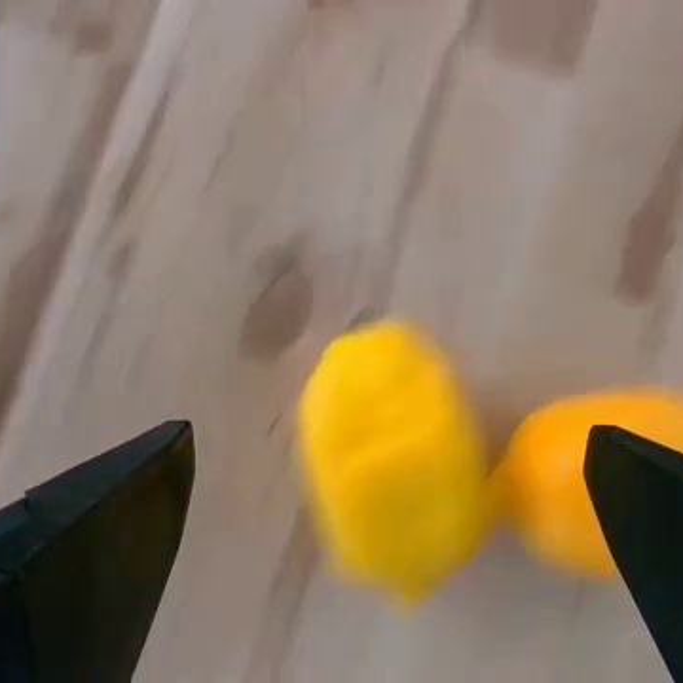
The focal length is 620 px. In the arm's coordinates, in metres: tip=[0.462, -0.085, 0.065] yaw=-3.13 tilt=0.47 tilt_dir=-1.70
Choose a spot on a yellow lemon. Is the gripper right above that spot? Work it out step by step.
Yellow lemon: pixel (391, 444)
Going straight down, the gripper lands at: (383, 447)
Error right in the image ≈ 0.002 m
Error up in the image ≈ 0.001 m
Image right, in the arm's axes = (cos(yaw), sin(yaw)) = (cos(-3.13), sin(-3.13)) = (-1.000, -0.012)
Image up, in the arm's axes = (-sin(yaw), cos(yaw)) = (0.012, -1.000)
Move = error right * image right + error up * image up = 0.002 * (-1.000, -0.012) + 0.001 * (0.012, -1.000) = (-0.002, -0.001) m
Target = tip + move = (0.462, -0.085) + (-0.002, -0.001) = (0.460, -0.086) m
Length of the move = sqrt((-0.002)^2 + (-0.001)^2) = 0.002 m
Lined up (within 0.02 m)? 0.002 < 0.02, so yes
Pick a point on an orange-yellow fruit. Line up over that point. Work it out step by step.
Orange-yellow fruit: pixel (666, 416)
Going straight down, the gripper lands at: (383, 447)
Error right in the image ≈ 0.070 m
Error up in the image ≈ 0.007 m
Image right, in the arm's axes = (cos(yaw), sin(yaw)) = (cos(-3.13), sin(-3.13)) = (-1.000, -0.012)
Image up, in the arm's axes = (-sin(yaw), cos(yaw)) = (0.012, -1.000)
Move = error right * image right + error up * image up = 0.070 * (-1.000, -0.012) + 0.007 * (0.012, -1.000) = (-0.070, -0.008) m
Target = tip + move = (0.462, -0.085) + (-0.070, -0.008) = (0.392, -0.093) m
Length of the move = sqrt((-0.070)^2 + (-0.008)^2) = 0.070 m
Lined up before the move (within 0.02 m)? 0.070 >= 0.02, so no
